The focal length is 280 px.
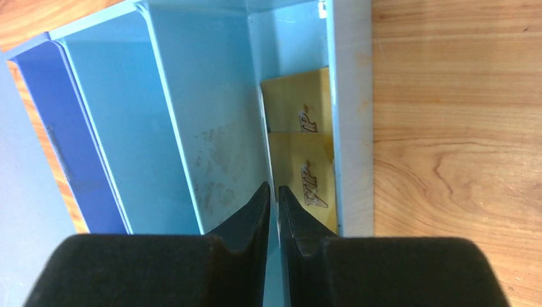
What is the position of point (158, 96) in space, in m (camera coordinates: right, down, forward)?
(-0.085, -0.043, 0.199)

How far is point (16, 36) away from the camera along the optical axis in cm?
33.2

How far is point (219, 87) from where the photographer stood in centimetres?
14.4

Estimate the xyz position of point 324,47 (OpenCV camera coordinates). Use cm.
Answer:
(2.6, -5.9, 14.8)

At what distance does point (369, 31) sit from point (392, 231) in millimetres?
115

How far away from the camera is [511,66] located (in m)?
0.114

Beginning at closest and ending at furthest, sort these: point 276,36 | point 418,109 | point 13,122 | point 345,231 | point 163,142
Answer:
point 345,231, point 418,109, point 276,36, point 163,142, point 13,122

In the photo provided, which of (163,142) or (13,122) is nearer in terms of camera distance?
(163,142)

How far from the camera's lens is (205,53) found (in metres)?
0.134

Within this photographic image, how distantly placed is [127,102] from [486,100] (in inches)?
7.86

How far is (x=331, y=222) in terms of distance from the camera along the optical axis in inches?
7.21

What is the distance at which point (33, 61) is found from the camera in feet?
0.622

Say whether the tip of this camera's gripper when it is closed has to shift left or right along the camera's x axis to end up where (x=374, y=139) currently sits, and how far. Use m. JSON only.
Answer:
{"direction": "right", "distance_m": 0.056}

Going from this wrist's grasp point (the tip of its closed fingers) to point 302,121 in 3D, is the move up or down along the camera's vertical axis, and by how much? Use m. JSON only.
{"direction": "up", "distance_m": 0.039}

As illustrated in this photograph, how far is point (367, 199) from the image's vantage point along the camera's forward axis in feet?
0.490

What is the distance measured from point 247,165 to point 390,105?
87 mm

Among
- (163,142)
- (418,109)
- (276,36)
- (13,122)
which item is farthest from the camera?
(13,122)

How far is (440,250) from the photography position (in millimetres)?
33

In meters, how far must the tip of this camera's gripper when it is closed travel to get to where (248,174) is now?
0.028

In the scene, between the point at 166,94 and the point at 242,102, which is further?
the point at 242,102

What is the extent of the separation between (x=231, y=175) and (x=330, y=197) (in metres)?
0.065

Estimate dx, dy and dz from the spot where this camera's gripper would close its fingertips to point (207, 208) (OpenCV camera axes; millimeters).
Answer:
(-35, 8, -7)

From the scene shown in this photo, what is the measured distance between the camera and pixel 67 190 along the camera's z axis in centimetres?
42.7

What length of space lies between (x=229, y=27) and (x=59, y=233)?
1.738 feet

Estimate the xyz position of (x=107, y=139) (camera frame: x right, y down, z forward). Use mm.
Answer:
(-104, -10, 169)

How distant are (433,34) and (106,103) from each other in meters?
0.182

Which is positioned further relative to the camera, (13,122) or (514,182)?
(13,122)
